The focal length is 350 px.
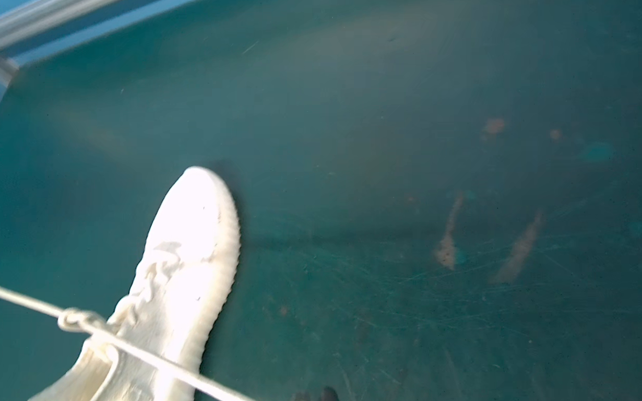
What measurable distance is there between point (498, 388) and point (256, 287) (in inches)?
7.57

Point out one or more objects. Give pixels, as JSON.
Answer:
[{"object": "single knot", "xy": [80, 321]}]

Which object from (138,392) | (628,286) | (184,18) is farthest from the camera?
(184,18)

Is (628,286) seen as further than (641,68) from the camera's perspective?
No

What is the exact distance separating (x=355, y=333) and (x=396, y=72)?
229 mm

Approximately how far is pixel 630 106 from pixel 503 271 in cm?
14.4

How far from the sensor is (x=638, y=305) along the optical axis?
0.21 metres

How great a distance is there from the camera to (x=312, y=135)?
1.155 ft

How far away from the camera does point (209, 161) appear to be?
389mm

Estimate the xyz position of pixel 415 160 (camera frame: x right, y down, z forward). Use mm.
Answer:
(79, -31, 302)

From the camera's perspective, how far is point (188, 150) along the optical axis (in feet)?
1.34

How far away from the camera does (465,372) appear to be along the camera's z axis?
23.0 centimetres

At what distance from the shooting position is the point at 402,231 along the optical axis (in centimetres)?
28.2

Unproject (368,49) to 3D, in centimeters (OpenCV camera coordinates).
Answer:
(4.8, -14.6, 37.1)

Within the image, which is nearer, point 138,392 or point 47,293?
point 138,392

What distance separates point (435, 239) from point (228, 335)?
187mm

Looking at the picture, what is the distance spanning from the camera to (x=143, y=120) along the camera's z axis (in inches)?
18.22

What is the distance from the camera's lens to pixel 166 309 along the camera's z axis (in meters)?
0.28
